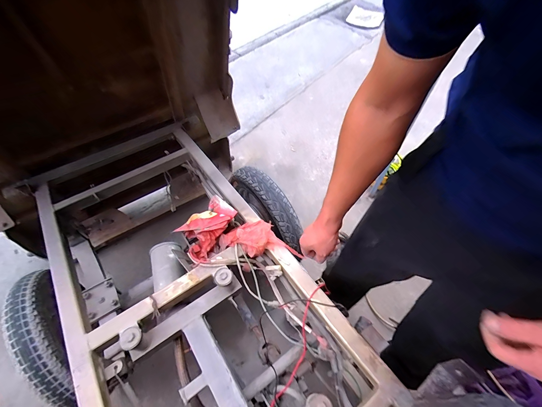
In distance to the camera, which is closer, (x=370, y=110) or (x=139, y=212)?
(x=370, y=110)

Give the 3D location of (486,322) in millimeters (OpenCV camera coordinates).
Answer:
(269, 148, 320)

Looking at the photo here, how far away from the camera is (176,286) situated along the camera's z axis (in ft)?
1.986

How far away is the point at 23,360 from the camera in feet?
1.827

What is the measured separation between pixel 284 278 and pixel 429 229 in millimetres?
349

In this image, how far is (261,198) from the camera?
85.6 cm

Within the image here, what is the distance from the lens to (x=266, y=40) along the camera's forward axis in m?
1.980

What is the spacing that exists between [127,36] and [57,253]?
0.576 metres

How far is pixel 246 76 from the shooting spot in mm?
1757

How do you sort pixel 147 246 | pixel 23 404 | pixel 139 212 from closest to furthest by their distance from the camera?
pixel 23 404 → pixel 147 246 → pixel 139 212

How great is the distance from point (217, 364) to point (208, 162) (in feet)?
1.868

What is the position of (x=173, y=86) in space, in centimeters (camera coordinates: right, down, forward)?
(-31.2, -37.3, 81.7)

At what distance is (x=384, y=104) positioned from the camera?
1.052ft

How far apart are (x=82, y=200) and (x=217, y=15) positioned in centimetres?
65.7

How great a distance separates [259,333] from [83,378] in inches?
16.45

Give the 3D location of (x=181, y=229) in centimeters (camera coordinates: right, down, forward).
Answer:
(-23.3, 6.7, 67.2)

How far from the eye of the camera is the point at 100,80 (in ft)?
2.337

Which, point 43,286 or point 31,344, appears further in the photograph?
point 43,286

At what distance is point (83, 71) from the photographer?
0.648 metres

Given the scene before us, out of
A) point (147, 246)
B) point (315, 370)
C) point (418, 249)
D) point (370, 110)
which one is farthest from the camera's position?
point (147, 246)

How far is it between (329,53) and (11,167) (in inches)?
79.76

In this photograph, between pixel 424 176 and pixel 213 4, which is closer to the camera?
pixel 424 176

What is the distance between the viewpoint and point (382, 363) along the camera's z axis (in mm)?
513
